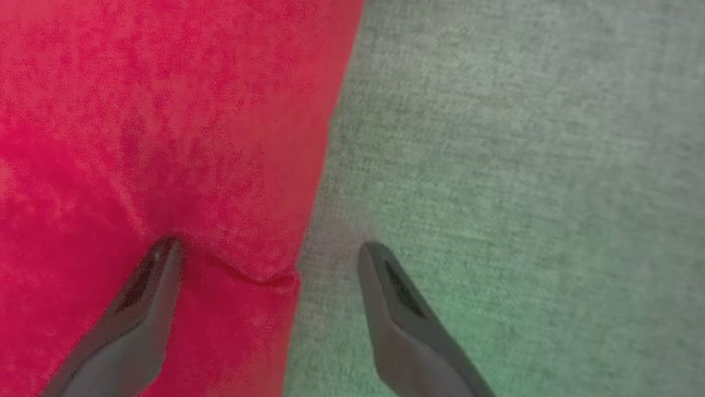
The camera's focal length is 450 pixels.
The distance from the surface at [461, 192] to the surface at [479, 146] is 11 mm.
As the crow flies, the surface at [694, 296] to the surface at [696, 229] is 15 mm.
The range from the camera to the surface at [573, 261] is 111 mm.
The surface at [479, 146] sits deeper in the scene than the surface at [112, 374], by 44 mm.
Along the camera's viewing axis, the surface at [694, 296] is 112 mm out.
